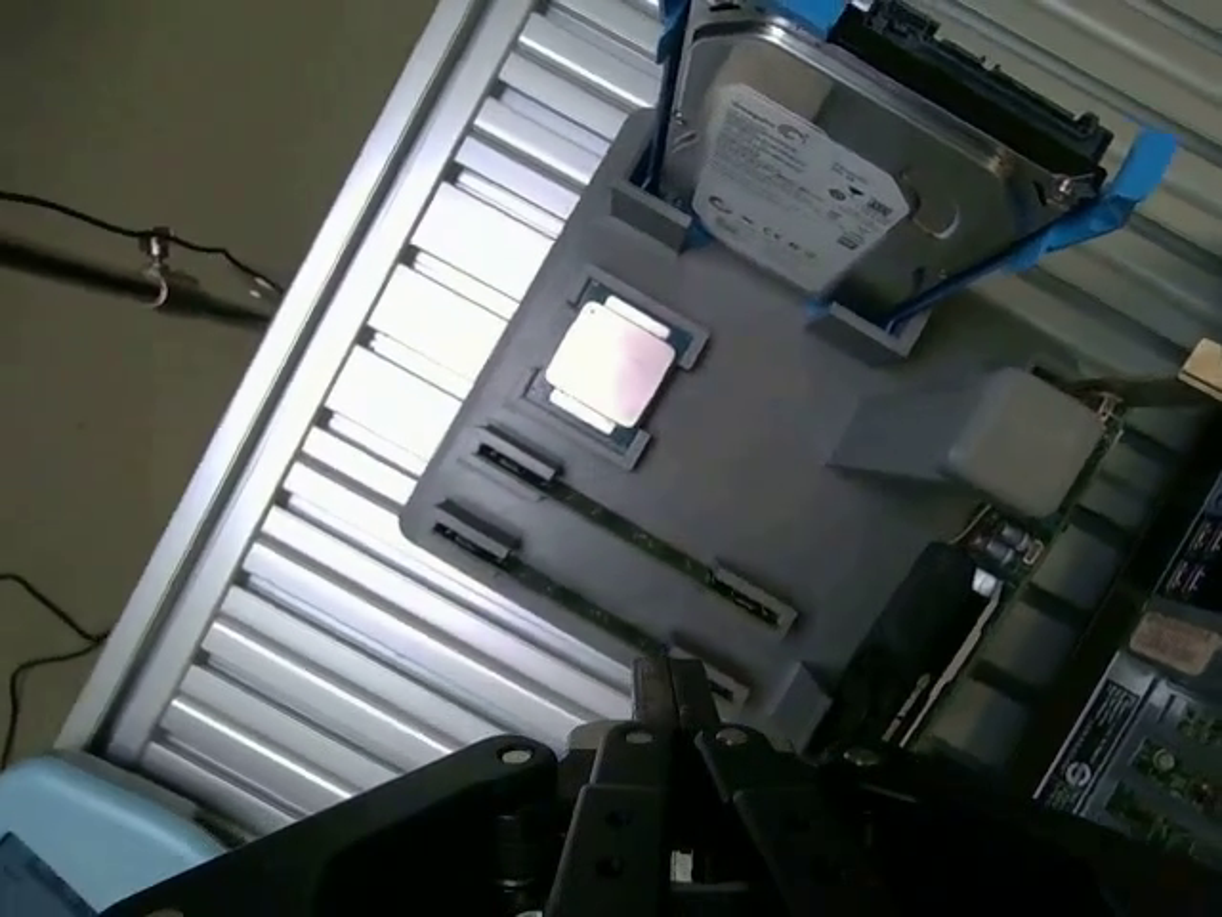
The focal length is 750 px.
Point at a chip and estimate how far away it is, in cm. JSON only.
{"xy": [611, 365], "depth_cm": 30.0}
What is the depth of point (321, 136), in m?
1.168
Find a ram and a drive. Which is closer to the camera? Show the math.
Ram: pixel (631, 537), depth ≈ 31.5 cm
Drive: pixel (802, 174), depth ≈ 21.5 cm
Compare the depths: 21.5 < 31.5
Closer to the camera: drive
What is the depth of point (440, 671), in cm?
32.8
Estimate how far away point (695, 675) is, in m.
0.143
